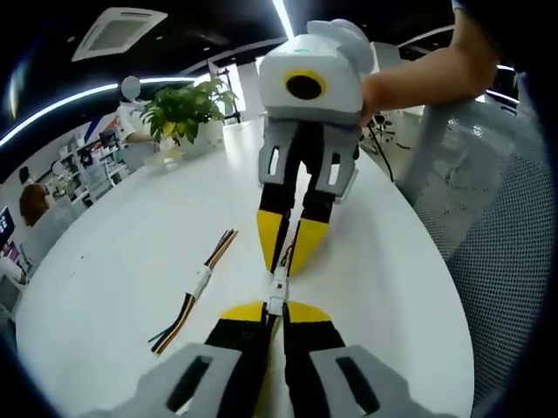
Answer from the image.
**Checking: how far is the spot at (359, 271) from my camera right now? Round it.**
Close to 0.14 m.

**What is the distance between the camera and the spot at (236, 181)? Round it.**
Its depth is about 0.35 m.

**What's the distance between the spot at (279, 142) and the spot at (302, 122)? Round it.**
approx 0.03 m

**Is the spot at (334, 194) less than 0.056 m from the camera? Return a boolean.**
false

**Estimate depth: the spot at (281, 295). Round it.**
Around 0.13 m.

